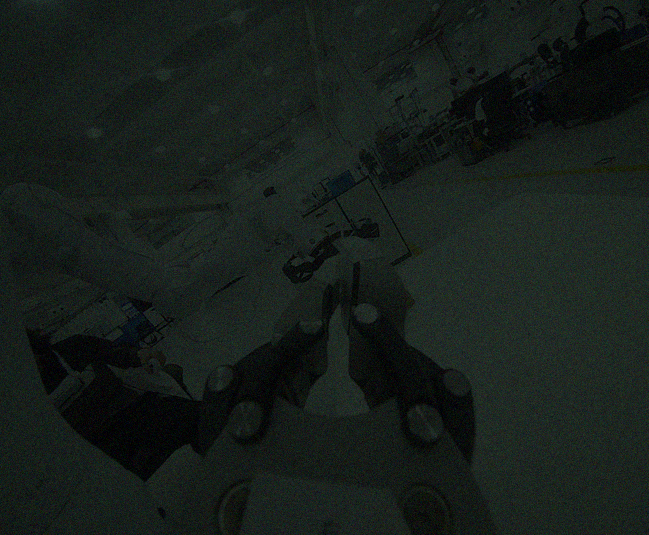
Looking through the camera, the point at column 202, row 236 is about 17.5 feet away.
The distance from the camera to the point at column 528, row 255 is 1.3 feet.
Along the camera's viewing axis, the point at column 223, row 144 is 17.9 feet out.
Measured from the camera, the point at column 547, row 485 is 0.5 feet away.
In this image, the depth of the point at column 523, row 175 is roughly 8.1 feet.
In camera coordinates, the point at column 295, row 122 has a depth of 18.9 feet.
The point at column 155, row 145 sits 13.8 feet from the camera.
